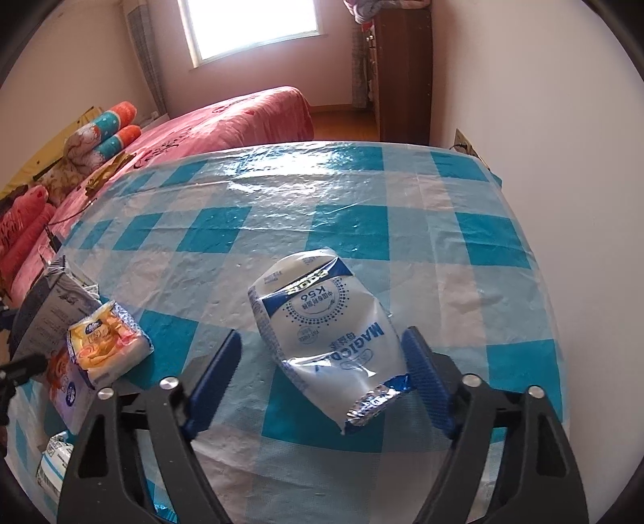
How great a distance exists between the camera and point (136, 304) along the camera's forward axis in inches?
5.99

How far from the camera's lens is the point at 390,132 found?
128.8 cm

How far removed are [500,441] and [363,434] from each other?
0.073m

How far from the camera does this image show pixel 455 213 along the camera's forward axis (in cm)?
17.7

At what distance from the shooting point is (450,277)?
0.463ft

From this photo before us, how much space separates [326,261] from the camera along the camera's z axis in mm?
134

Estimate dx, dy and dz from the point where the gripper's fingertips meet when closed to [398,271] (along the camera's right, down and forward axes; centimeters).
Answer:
(4.5, -3.4, 1.9)

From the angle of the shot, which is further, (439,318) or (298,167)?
(298,167)

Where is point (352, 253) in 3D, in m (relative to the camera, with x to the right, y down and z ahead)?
(0.018, -0.009, 0.161)

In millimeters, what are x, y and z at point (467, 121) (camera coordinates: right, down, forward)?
(528, -536, 682)

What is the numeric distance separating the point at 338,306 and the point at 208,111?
1.580 meters

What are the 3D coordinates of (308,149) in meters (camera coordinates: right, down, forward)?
(-0.019, -0.137, 0.267)

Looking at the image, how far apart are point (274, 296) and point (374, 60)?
1633mm

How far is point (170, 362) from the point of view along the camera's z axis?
4.81 inches

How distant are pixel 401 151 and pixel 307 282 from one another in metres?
0.208

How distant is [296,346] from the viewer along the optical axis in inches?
4.10

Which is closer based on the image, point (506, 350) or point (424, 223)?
point (506, 350)

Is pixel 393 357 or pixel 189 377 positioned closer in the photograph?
pixel 189 377

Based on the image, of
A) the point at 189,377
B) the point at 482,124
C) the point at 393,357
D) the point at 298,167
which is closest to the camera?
the point at 189,377

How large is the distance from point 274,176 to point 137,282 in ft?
0.543

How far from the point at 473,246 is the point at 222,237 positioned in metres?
0.191

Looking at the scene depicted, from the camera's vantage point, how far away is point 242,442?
94mm

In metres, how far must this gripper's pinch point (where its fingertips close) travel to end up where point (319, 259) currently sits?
0.041

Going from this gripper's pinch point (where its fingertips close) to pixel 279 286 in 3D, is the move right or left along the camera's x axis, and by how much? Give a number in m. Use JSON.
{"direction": "left", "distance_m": 0.024}

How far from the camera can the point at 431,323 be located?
0.408ft

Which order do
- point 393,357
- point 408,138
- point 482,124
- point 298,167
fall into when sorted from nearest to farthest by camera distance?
point 393,357, point 298,167, point 482,124, point 408,138

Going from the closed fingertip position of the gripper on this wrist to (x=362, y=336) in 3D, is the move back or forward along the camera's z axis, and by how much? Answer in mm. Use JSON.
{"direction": "back", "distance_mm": 25}
